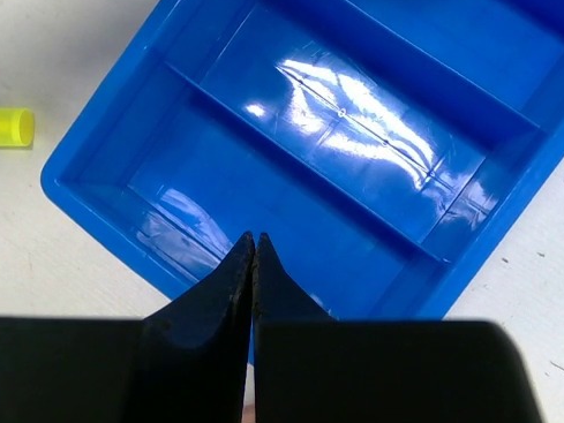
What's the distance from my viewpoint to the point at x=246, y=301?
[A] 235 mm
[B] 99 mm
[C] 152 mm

B

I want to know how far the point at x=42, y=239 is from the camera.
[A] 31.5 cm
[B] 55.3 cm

A

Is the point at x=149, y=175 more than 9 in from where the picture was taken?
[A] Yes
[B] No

A

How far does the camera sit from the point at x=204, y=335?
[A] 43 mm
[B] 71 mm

B

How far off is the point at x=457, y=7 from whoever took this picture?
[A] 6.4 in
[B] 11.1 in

B

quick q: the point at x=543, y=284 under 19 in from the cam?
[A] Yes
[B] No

A

